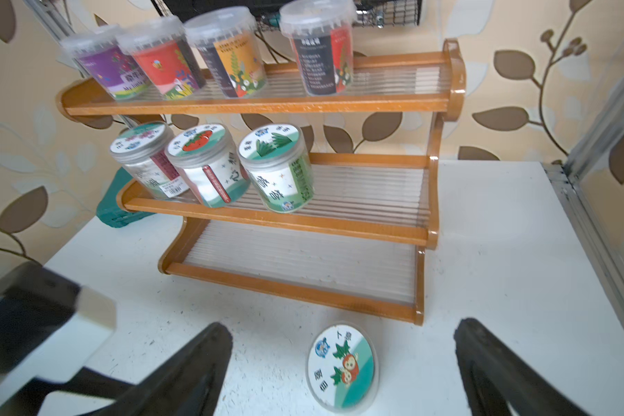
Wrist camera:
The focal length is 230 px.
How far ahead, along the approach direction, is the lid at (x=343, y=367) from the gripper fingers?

0.095 m

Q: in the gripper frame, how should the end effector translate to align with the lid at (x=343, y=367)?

right: 0.004 m; down: 0.184 m

